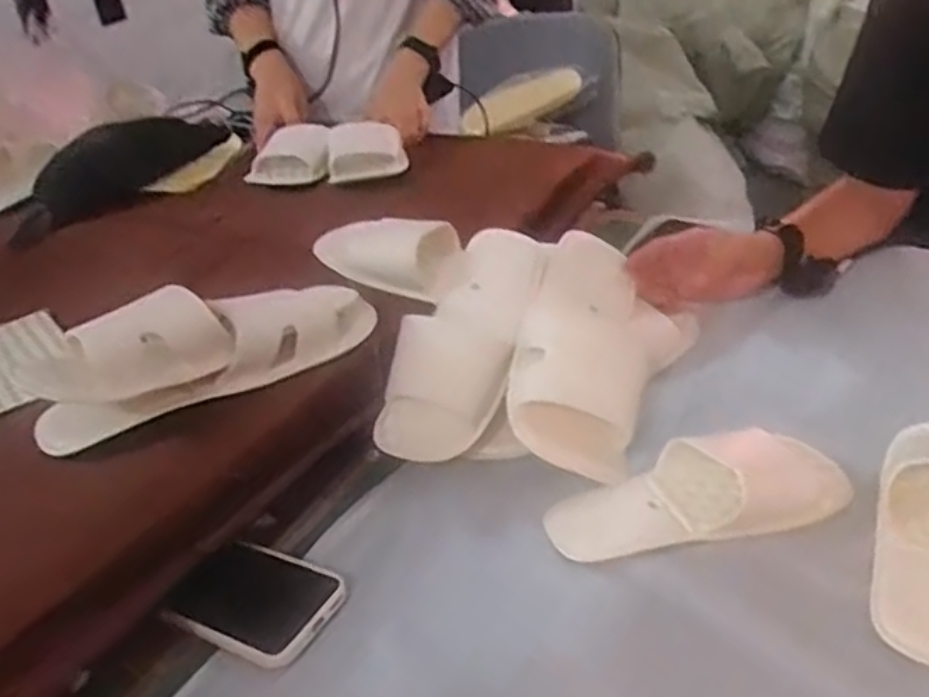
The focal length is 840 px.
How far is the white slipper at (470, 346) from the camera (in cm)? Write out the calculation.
Edge pixels: (493, 227), (421, 462)
Physical span across the line of sight ≈ 21.1 cm
Span in pixels = √((493 − 421)² + (462 − 227)²) = 246 px
Distance = focal length × physical span ÷ span in pixels = 840 × 21.1 ÷ 246 = 72.0 cm
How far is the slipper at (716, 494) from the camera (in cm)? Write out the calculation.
Edge pixels: (543, 528), (847, 476)
Physical span across the line of sight ≈ 23.0 cm
Span in pixels = √((847 − 543)² + (528 − 476)²) = 308 px
Distance = focal length × physical span ÷ span in pixels = 840 × 23.0 ÷ 308 = 62.7 cm
